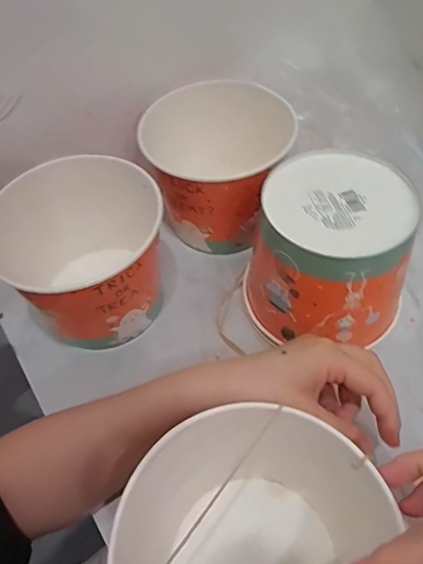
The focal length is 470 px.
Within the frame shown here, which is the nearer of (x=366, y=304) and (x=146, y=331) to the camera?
(x=366, y=304)

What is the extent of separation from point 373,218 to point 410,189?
47mm

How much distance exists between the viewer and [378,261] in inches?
14.34

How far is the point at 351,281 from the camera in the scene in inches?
14.80

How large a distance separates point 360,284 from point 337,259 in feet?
0.122

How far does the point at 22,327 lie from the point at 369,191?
0.396 m

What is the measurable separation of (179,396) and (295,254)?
0.483 ft

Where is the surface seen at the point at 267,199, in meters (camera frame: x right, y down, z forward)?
(0.049, -0.073, 0.404)

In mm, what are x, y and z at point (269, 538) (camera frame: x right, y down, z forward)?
(46, 204, 375)

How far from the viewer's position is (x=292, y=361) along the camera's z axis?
330 mm

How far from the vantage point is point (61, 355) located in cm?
49.3

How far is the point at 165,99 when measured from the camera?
515 millimetres

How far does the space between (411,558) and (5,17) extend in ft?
1.670

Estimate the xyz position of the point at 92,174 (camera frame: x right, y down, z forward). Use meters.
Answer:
(-0.123, -0.112, 0.481)

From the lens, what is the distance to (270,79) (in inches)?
24.36

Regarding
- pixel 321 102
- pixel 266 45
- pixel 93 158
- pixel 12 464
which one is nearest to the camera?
pixel 12 464

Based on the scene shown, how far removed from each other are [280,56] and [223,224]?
11.05 inches

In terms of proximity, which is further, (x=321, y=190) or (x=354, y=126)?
(x=354, y=126)

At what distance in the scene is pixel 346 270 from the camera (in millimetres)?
368

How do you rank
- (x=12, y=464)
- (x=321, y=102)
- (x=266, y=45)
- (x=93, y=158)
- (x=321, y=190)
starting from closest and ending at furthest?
(x=12, y=464) < (x=321, y=190) < (x=93, y=158) < (x=321, y=102) < (x=266, y=45)

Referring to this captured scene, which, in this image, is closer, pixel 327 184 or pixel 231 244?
pixel 327 184

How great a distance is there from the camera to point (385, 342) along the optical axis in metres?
0.471

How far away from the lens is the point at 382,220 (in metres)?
0.384
